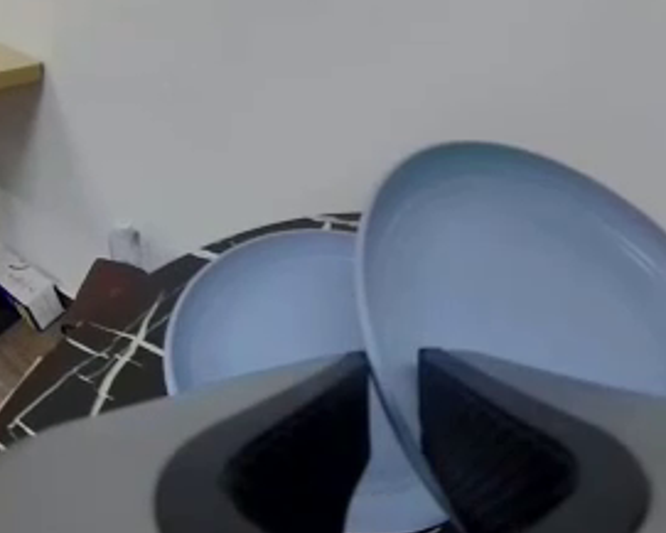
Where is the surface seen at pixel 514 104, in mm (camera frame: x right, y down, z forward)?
(239, -206, 414)

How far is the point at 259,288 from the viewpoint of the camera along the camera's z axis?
293 millimetres

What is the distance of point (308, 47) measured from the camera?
445 millimetres

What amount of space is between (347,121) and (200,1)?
11.55 inches

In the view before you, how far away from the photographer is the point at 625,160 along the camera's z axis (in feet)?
1.346

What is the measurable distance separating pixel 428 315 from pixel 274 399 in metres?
0.082

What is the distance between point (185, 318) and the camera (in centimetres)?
24.1

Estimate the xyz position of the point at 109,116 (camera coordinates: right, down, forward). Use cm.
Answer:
(-42.2, -25.6, 59.9)

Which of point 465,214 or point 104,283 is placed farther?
point 104,283

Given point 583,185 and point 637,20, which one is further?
point 637,20

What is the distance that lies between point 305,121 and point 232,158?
14.4 cm

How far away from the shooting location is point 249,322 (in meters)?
0.274

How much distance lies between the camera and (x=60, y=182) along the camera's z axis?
0.731m

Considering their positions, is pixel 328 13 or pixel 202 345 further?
pixel 328 13

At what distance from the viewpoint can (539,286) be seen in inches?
6.95

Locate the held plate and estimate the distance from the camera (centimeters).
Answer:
(568, 276), 18.5 centimeters

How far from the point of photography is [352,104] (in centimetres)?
47.3

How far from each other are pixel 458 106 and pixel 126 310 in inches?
17.17
